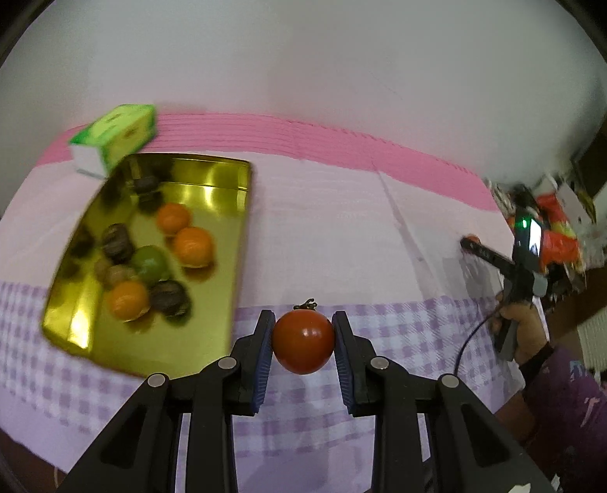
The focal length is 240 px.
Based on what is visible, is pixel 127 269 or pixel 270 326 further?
pixel 127 269

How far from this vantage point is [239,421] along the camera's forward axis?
149 mm

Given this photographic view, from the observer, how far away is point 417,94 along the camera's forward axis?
1.353ft

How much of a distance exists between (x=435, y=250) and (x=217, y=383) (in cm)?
35.9

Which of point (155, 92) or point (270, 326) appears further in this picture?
point (155, 92)

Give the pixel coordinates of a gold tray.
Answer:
(236, 234)

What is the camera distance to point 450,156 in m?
0.56

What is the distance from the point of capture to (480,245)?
0.29 meters

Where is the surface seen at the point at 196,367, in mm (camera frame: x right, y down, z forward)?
(-89, 100, 167)

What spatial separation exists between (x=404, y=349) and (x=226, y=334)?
18.3 cm

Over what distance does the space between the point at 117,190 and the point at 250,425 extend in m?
0.29

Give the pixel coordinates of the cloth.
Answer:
[325, 234]

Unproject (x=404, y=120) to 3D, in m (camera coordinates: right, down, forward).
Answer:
(0.234, -0.296, 0.469)

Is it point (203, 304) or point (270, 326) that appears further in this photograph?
point (203, 304)

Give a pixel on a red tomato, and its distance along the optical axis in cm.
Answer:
(304, 340), 9.5 cm

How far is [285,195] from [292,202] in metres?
0.02

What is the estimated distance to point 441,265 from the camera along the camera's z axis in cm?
31.7

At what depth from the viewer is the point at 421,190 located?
16.95 inches

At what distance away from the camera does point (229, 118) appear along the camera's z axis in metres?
0.40

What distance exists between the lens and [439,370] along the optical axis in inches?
8.57
